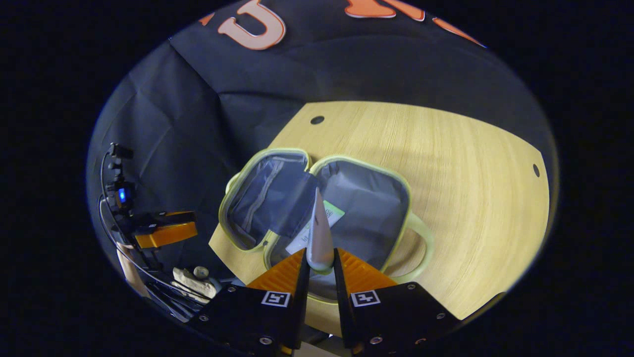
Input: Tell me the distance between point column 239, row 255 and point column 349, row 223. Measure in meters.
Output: Around 0.321 m.
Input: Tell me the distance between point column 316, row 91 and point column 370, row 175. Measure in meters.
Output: Around 0.436 m.
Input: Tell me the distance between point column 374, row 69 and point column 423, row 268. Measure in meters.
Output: Around 0.572 m.
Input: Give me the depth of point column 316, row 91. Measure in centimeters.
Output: Around 50.9 cm.
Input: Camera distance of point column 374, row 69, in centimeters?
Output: Around 32.1 cm.
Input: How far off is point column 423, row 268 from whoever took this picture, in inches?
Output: Around 8.3 in.
